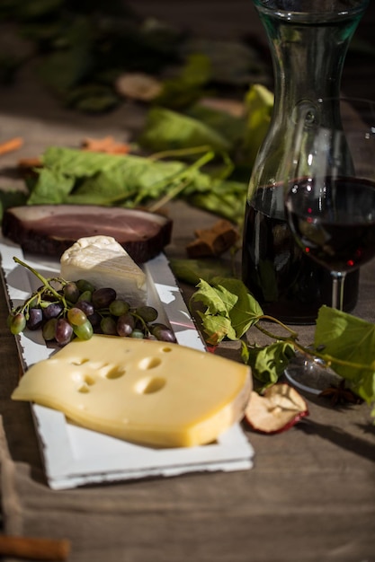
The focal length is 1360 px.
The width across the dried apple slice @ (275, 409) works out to 4.7 centimeters.
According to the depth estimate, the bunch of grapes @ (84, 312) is 109.6 centimeters from the camera.
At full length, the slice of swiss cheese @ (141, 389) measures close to 16.5 centimeters.
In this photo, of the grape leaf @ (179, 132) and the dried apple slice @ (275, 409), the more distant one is the grape leaf.
